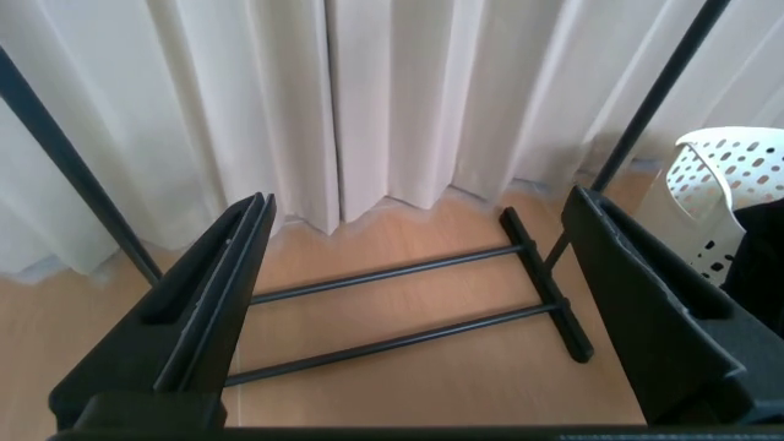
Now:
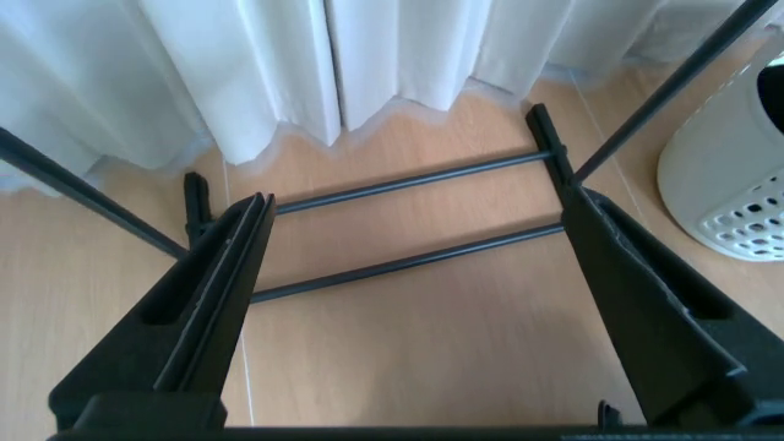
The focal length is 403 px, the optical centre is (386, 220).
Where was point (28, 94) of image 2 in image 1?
hidden
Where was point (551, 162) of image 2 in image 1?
[524, 254]
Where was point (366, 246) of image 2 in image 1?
[361, 328]
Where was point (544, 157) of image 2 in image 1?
[517, 250]
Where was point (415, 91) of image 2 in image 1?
[403, 192]
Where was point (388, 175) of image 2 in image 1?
[381, 266]
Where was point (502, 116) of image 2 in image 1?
[479, 219]
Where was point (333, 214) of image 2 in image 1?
[331, 299]
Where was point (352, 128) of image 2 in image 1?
[349, 220]
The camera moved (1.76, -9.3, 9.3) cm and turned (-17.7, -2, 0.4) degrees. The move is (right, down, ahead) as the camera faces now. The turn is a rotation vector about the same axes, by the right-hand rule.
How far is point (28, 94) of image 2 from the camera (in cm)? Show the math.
In image 1: hidden, so can't triangulate
Depth by eye ~ 64.8 cm
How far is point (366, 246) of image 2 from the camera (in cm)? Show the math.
In image 1: (361, 328)
Lens distortion: small
With the camera's turn undone = (361, 328) rotated by (17.7, 2, -0.4) degrees = (376, 201)
Parallax in y = 201 - 246 = -45 px
Pixels from centre = 201 - 220 = -19 px
Depth = (focal length * move down - pixels from centre * move ahead) / parallax = (403 * (-9.3) - (-19) * 9.3) / (-45) = (-3747.9 - (-176.7)) / (-45) = -3571.2 / (-45) = 79.4 cm
